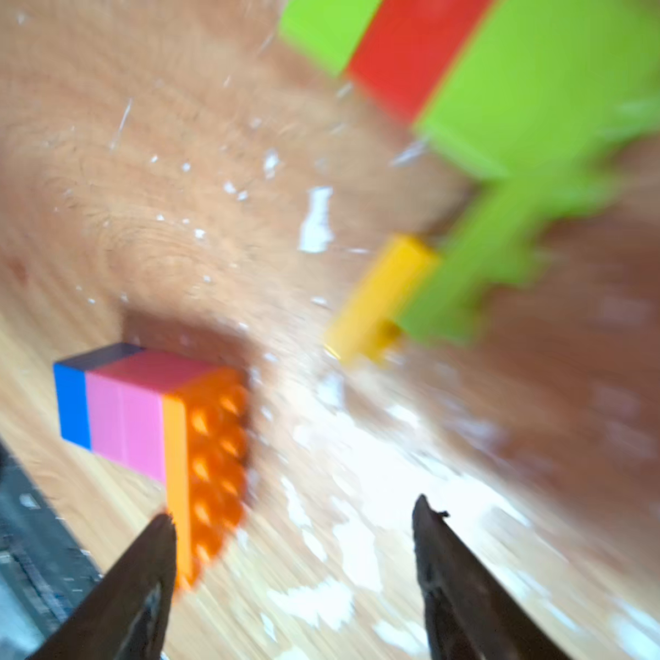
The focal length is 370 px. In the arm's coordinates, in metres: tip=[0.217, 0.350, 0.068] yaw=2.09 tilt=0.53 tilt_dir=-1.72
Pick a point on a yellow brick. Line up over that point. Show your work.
Yellow brick: at (378, 296)
Spot straight below the gripper: (346, 459)
Gap right in the image: about 0.017 m
Gap up in the image: about 0.057 m
Image right, in the arm's axes = (cos(yaw), sin(yaw)) = (cos(2.09), sin(2.09)) = (-0.496, 0.868)
Image up, in the arm's axes = (-sin(yaw), cos(yaw)) = (-0.868, -0.496)
Move = gap right * image right + gap up * image up = 0.017 * (-0.496, 0.868) + 0.057 * (-0.868, -0.496) = (-0.058, -0.014) m
New position = tip + move = (0.217, 0.350) + (-0.058, -0.014) = (0.159, 0.336) m
Distance to move = sqrt((-0.058)^2 + (-0.014)^2) = 0.060 m
Already lined up (within 0.02 m)? 0.060 >= 0.02, so no
